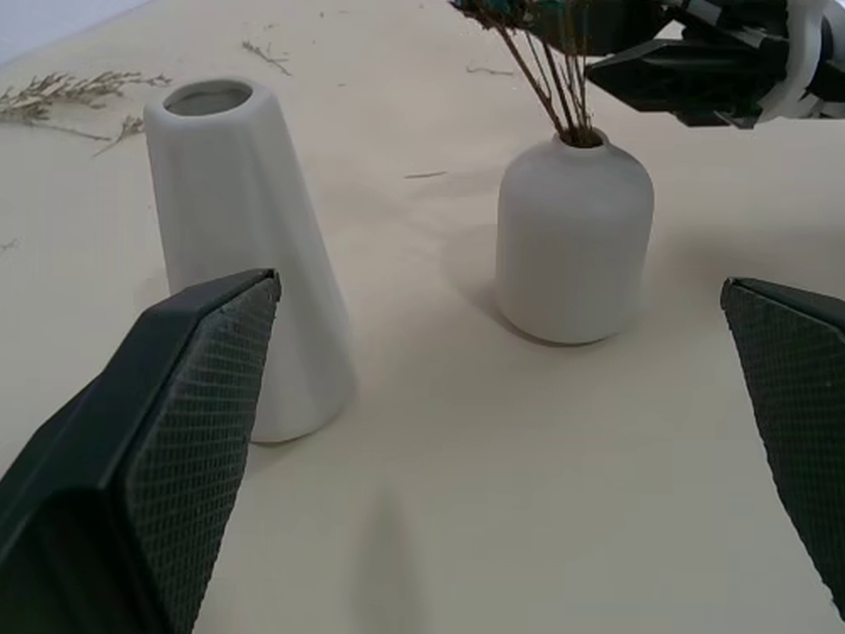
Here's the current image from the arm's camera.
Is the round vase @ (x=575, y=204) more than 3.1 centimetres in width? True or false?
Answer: true
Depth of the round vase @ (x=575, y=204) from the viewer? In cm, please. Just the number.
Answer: 27.7
